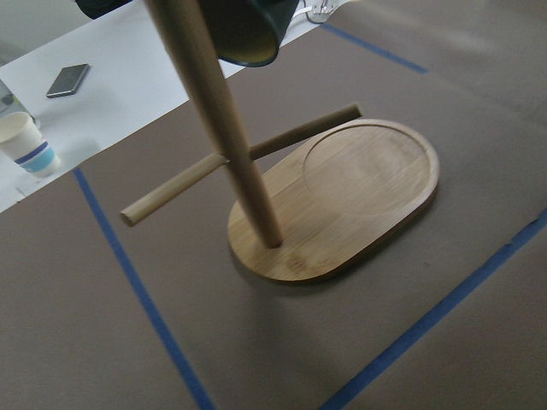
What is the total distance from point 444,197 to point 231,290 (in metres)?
0.21

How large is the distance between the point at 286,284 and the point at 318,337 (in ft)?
0.17

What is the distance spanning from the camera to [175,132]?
0.49 meters

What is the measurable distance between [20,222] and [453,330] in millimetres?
458

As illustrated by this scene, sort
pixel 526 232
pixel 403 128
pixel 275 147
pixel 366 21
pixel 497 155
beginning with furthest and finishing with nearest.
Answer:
pixel 366 21 > pixel 403 128 > pixel 497 155 > pixel 526 232 > pixel 275 147

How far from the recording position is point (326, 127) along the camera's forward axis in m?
0.25

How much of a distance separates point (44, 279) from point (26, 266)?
3.4cm

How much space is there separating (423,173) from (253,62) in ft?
0.66

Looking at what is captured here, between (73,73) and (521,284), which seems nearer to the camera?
(521,284)

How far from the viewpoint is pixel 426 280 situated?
1.031ft

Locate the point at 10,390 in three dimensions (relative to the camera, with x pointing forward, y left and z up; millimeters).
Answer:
(332, 222, -155)

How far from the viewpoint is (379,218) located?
35.0cm

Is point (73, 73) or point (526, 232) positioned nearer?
point (526, 232)

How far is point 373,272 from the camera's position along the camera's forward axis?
32.8 cm

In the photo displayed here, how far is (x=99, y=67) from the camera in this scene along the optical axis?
2.843ft

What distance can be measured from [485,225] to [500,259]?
33mm

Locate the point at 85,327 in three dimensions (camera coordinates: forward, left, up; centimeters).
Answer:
(35.3, 16.7, -10.7)

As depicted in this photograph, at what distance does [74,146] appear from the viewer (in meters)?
0.70

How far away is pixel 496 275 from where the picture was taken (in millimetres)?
305

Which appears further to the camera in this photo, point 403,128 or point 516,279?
point 403,128

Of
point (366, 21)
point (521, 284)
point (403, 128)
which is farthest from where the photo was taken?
point (366, 21)

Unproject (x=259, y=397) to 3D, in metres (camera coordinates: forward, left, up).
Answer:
(0.289, 0.011, -0.138)

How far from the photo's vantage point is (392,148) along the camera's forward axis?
397 millimetres
